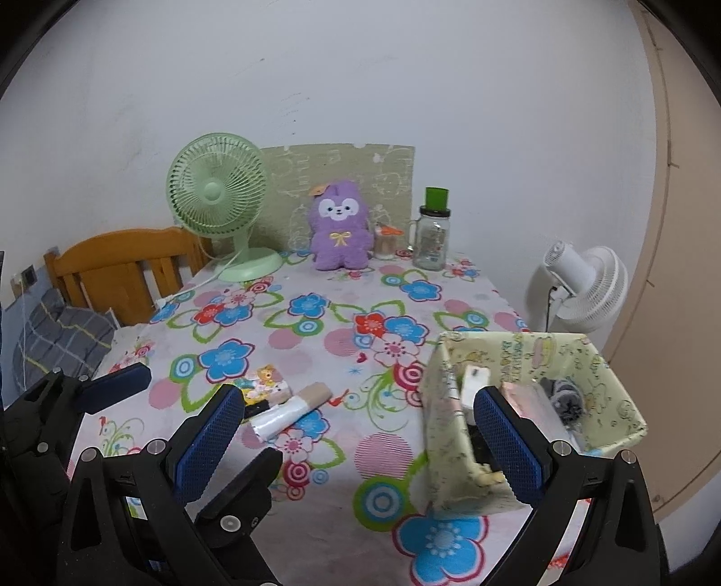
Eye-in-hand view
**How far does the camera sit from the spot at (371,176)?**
25.4 inches.

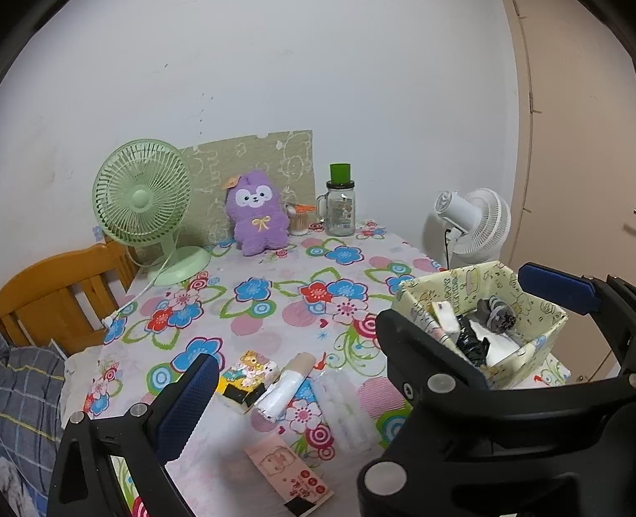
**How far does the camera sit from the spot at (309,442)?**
8.4 inches.

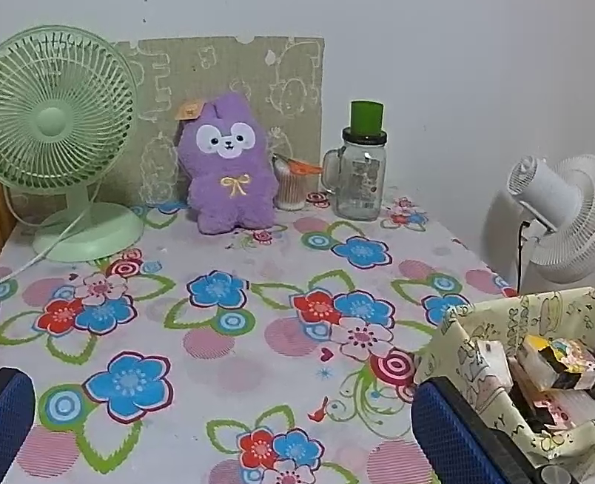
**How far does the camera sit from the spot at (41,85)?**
17.1 inches.

